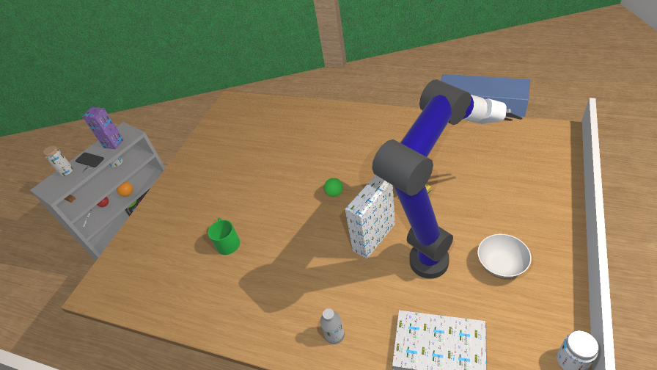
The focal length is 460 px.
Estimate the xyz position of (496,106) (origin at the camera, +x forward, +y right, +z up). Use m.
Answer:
(1.221, 0.447, 0.208)

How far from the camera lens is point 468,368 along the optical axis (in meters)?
1.142

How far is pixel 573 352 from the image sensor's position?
1063mm

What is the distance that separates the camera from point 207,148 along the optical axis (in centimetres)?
191.3

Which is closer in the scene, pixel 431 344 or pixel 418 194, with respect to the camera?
pixel 418 194

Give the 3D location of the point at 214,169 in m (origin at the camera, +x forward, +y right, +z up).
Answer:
(1.818, -0.453, 0.060)

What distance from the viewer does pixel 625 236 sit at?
2400 mm

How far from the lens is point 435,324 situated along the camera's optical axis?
1232 millimetres

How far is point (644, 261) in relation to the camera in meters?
2.292

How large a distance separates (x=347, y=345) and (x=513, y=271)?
1.731 feet

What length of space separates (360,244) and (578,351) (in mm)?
621

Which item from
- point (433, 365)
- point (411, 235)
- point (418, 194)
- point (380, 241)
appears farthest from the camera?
point (380, 241)

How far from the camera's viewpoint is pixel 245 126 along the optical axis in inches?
77.82

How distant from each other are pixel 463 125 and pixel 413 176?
3.079ft

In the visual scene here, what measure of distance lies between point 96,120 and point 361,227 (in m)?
1.547

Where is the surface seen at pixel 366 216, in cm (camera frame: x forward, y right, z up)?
(131.0, 11.0, -8.9)

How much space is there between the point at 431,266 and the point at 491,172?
1.523 feet

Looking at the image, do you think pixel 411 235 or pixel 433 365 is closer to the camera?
pixel 433 365

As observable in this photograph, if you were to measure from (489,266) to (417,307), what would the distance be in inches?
9.89

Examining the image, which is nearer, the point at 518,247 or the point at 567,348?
the point at 567,348

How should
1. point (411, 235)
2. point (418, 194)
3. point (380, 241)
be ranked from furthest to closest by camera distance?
point (380, 241) > point (411, 235) > point (418, 194)

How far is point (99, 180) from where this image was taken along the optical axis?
239.9 cm

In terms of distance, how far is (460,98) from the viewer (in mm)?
1134
